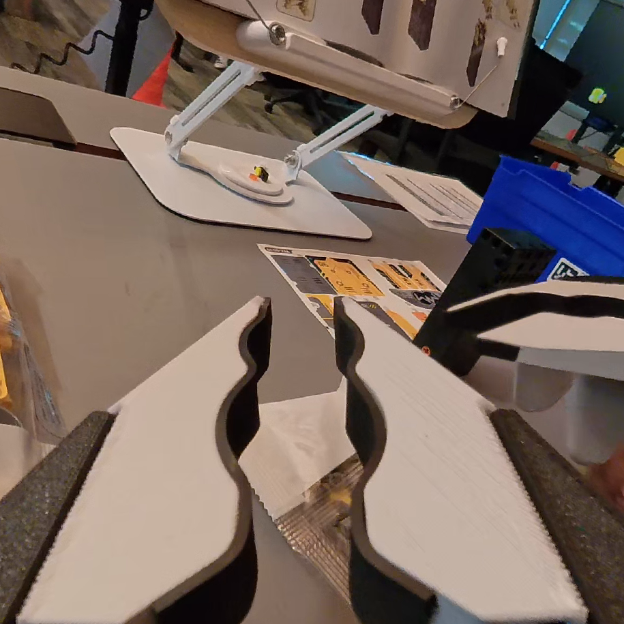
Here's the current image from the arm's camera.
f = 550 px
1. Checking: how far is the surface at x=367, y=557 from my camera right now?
~7 centimetres
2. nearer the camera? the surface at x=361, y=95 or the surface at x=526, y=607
the surface at x=526, y=607
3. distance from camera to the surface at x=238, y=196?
~50 centimetres
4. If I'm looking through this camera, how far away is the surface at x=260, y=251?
~43 centimetres
